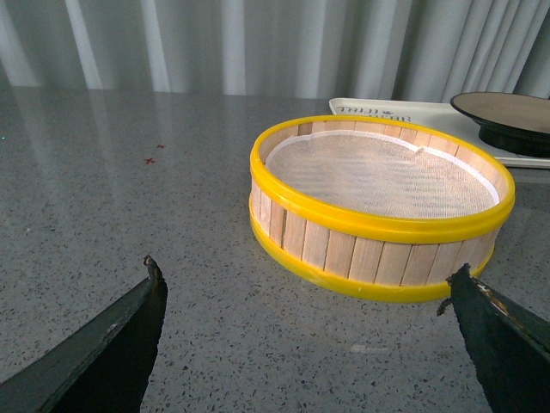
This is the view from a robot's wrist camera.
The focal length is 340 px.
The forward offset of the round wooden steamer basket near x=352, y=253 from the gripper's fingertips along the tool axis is 103mm.
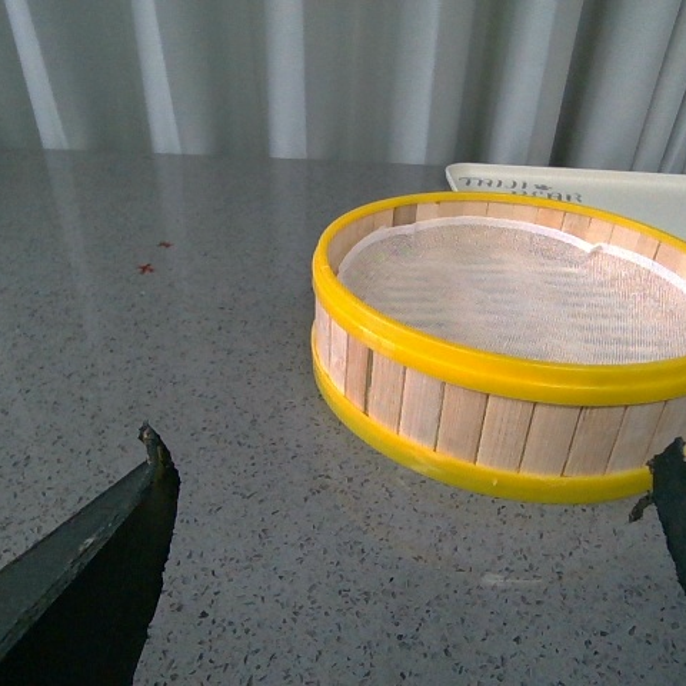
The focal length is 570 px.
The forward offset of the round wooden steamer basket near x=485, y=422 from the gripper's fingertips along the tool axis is 102mm.
